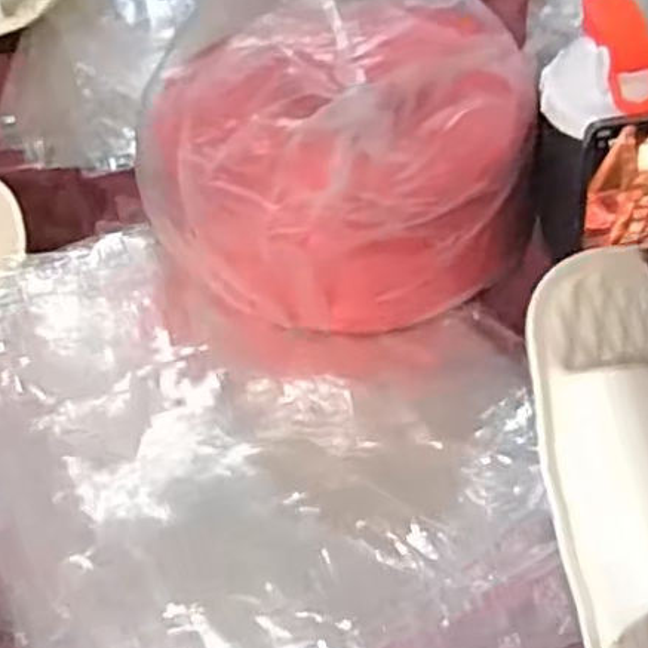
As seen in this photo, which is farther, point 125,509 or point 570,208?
point 570,208

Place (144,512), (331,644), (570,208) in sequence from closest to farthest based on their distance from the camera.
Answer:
(331,644)
(144,512)
(570,208)

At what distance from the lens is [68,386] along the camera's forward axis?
633mm

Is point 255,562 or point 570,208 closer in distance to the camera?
point 255,562

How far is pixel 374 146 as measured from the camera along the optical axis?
1.953 ft

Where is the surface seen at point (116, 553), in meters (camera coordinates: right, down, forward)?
(-0.128, 0.144, 0.553)

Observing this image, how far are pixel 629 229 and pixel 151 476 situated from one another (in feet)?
1.264

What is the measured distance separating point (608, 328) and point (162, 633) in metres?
0.336

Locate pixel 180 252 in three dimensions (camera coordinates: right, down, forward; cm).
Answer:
(-10.5, -4.9, 70.4)

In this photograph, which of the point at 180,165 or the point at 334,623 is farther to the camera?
the point at 180,165

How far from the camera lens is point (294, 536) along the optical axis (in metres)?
0.553

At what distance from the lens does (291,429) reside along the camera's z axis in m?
0.600

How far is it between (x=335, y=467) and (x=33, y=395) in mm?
210

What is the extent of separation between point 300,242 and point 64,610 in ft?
0.899

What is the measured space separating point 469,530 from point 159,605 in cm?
19.7

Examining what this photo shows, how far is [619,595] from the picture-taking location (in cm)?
29.6

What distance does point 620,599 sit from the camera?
0.295m

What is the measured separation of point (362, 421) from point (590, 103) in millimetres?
268

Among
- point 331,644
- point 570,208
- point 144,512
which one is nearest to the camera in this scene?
point 331,644

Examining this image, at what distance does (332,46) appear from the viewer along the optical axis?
2.296 ft

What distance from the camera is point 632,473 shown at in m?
0.302

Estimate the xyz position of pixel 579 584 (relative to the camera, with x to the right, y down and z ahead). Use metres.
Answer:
(0.092, 0.094, 0.300)

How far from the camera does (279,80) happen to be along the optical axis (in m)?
0.641
